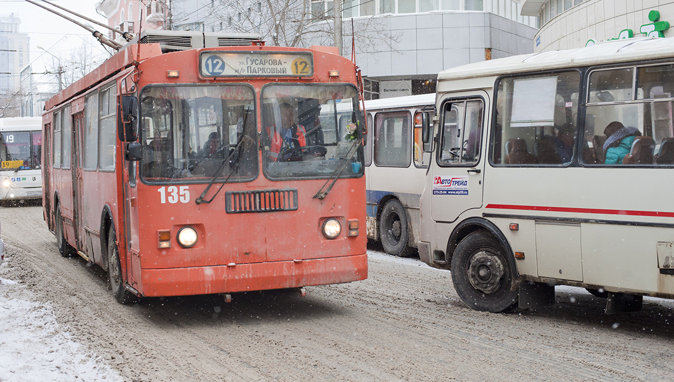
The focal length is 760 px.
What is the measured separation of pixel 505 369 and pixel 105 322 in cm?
438

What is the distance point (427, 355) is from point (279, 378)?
1.36 m

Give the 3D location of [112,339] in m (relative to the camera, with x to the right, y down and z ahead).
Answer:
(-2.18, 1.44, 7.32)

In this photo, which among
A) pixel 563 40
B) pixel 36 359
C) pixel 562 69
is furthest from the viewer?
pixel 563 40

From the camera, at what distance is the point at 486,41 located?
32281mm

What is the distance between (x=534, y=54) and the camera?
27.6ft

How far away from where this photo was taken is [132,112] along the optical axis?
291 inches

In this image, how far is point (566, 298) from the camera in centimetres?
957

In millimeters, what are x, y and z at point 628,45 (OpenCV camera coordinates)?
(2870, -1436, 7445)

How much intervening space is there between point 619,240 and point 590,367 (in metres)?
1.59

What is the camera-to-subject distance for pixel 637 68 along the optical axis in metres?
7.20

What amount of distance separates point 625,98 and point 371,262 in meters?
6.63

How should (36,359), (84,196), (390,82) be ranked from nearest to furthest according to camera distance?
(36,359)
(84,196)
(390,82)

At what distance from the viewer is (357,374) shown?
5.94 m

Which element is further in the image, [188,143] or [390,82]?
[390,82]

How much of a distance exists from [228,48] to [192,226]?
1.90 m

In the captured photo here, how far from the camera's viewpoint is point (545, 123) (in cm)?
798

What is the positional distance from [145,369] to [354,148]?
10.9ft

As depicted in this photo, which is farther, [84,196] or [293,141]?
[84,196]

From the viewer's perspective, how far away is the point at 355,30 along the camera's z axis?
30188 millimetres

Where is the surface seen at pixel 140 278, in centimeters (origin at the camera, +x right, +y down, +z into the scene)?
(-199, 89, 765)

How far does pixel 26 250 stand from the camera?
15055 mm
